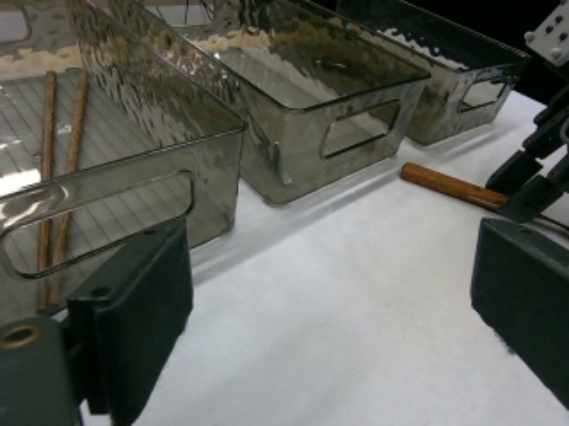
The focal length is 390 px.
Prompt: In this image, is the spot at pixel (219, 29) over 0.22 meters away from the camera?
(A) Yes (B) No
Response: (A) Yes

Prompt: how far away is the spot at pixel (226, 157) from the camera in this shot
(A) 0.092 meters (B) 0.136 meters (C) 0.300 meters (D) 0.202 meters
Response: (D) 0.202 meters

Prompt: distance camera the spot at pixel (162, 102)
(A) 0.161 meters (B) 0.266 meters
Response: (B) 0.266 meters

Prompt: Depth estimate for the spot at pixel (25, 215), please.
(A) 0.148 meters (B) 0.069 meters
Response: (A) 0.148 meters

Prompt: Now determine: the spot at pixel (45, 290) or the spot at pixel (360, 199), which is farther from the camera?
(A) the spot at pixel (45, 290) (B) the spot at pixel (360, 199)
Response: (B) the spot at pixel (360, 199)

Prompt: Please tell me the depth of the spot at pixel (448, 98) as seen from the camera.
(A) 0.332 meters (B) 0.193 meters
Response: (A) 0.332 meters

